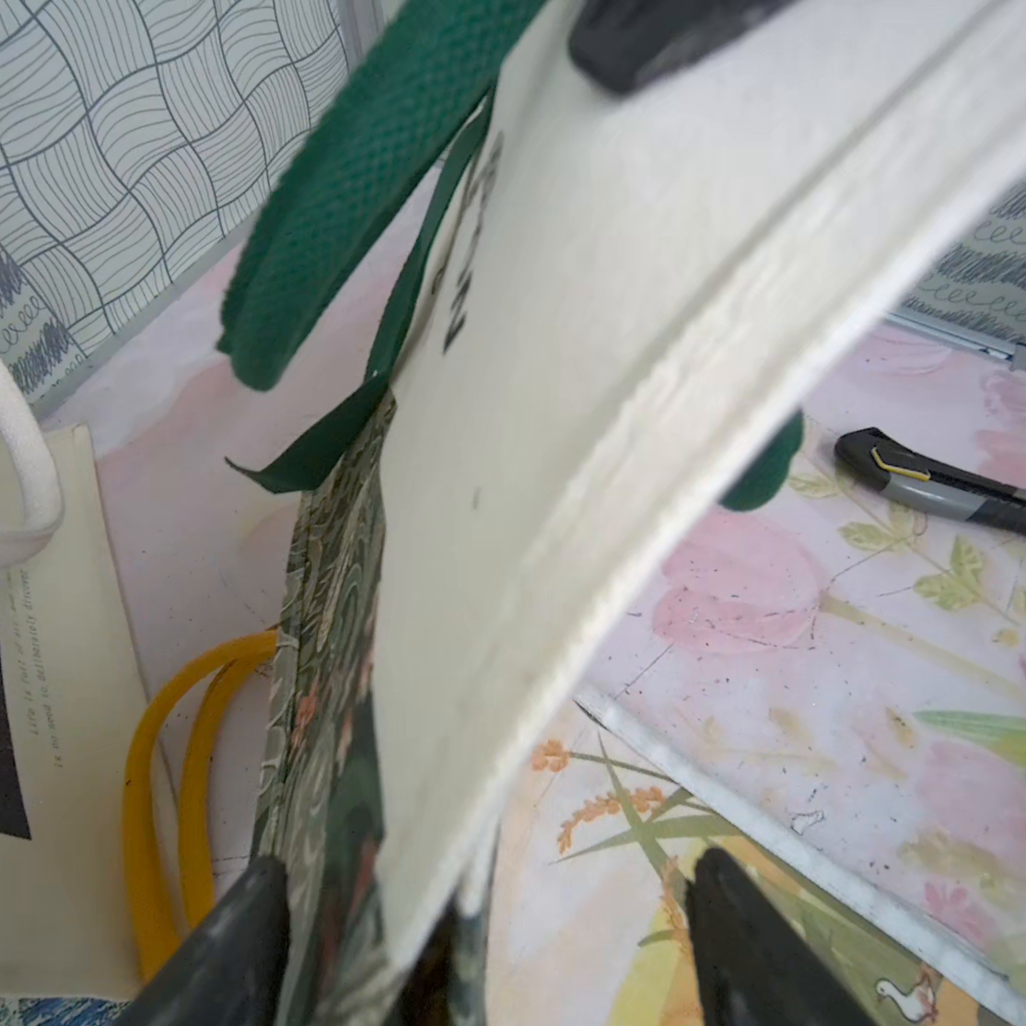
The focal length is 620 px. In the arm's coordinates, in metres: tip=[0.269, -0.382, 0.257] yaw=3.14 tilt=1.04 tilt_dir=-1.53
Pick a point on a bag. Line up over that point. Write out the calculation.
Bag: at (678, 239)
Spot straight below the gripper: (524, 938)
Gap right in the picture ≈ 0.023 m
Gap up in the picture ≈ 0.046 m
Picture right, in the arm's axes = (cos(yaw), sin(yaw)) = (cos(3.14), sin(3.14)) = (-1.000, 0.002)
Picture up, in the arm's axes = (-sin(yaw), cos(yaw)) = (-0.002, -1.000)
Move = gap right × picture right + gap up × picture up = 0.023 × (-1.000, 0.002) + 0.046 × (-0.002, -1.000) = (-0.023, -0.046) m
Goal = tip + move = (0.269, -0.382) + (-0.023, -0.046) = (0.246, -0.428) m
Distance to move = √((-0.023)² + (-0.046)²) = 0.051 m
Lined up before moving (within 0.02 m)? 0.051 ≥ 0.02, so no
